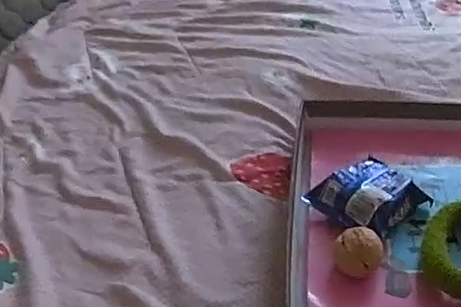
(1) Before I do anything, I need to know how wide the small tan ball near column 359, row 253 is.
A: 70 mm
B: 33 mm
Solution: B
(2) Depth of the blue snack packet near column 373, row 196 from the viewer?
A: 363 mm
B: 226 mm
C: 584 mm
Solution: A
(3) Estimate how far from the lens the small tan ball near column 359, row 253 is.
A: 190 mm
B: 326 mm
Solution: B
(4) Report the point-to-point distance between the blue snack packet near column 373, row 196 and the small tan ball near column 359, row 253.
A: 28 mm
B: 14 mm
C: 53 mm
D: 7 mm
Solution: C
